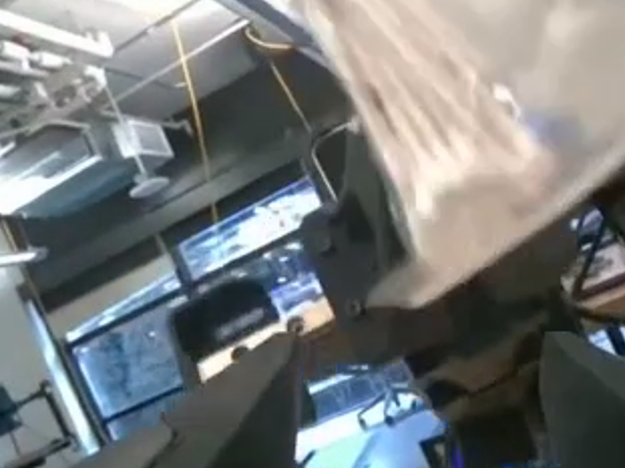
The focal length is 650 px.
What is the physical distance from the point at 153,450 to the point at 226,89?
194.69 inches

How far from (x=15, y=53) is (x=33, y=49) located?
104mm

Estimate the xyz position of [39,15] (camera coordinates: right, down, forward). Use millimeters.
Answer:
(-1387, -1119, 3478)

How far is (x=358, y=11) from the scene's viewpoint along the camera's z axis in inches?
4.64

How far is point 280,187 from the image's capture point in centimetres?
472.3

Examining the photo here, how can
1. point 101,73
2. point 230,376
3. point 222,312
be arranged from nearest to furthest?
1. point 230,376
2. point 222,312
3. point 101,73

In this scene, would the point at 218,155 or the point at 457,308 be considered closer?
the point at 457,308

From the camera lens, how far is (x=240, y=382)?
0.084 metres

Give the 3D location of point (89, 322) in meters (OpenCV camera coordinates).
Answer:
(-1.650, 0.662, 5.005)

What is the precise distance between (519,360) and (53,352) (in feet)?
17.206

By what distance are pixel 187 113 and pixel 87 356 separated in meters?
1.954

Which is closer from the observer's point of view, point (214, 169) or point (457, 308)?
point (457, 308)

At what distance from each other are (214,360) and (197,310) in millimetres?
18

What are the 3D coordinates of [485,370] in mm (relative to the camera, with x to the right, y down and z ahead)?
(60, 47, 219)

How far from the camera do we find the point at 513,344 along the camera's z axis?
0.209 m

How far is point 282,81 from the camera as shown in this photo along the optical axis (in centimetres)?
473.3

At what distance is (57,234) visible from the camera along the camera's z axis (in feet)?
16.685

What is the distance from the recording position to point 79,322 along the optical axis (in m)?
5.019

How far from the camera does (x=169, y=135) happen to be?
16.228 ft

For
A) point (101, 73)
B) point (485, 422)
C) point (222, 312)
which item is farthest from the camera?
point (101, 73)

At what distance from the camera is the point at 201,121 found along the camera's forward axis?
4.874 meters

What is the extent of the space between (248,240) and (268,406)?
4.735m

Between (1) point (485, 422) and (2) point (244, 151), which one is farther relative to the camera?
(2) point (244, 151)
